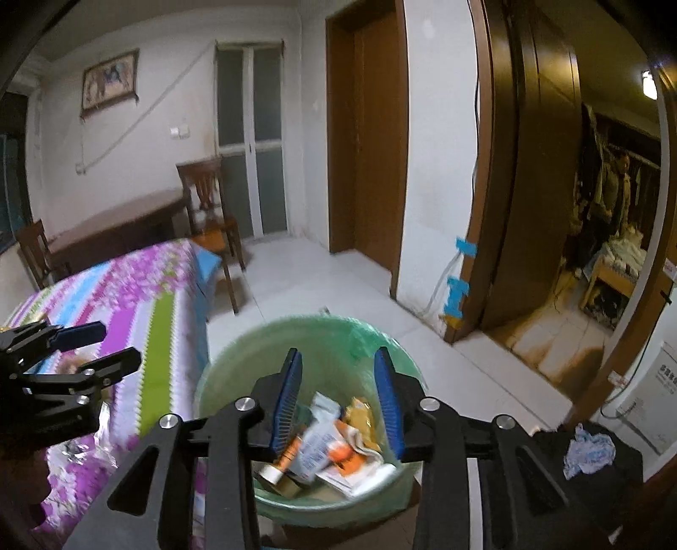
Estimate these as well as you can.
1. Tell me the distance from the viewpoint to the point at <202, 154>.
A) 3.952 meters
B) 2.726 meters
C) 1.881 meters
C
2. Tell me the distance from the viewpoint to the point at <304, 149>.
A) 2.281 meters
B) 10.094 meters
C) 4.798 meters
A
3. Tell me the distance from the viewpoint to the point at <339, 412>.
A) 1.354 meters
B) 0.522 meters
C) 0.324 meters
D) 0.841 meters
C
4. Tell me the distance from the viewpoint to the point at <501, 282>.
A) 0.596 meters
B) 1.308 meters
B
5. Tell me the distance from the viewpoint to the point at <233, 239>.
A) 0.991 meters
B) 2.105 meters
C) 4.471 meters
B
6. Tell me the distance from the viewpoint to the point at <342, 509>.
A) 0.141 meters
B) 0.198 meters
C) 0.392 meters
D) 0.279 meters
A
